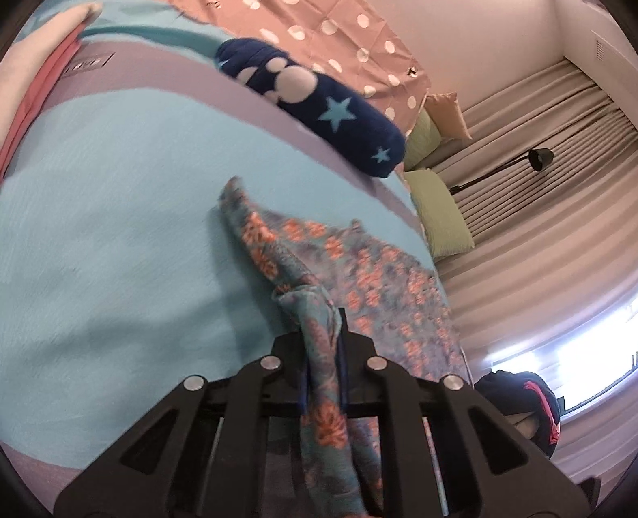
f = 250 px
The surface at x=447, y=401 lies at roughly 2.2 inches from the camera.
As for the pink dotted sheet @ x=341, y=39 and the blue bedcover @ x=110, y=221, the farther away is the pink dotted sheet.
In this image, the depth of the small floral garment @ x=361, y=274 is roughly 9.0 inches.
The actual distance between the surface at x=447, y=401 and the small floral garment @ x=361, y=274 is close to 6.9 inches.
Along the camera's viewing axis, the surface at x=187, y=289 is 4.3 inches out.
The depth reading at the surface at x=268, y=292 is 5.5 inches.
